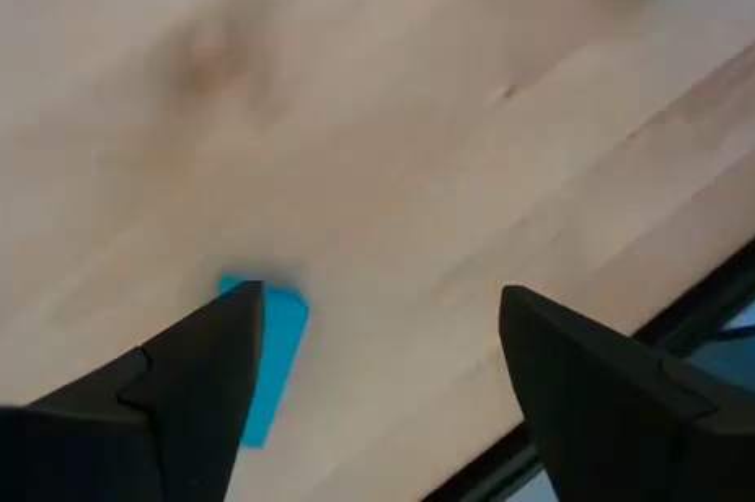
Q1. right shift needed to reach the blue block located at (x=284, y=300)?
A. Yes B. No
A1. B.

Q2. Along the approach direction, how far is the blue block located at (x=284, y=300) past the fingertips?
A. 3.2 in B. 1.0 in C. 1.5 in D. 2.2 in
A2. A.

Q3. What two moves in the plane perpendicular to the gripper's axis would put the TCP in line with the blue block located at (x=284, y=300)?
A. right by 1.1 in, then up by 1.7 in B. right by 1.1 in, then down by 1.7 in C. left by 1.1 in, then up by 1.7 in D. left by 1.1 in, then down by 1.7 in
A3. D.

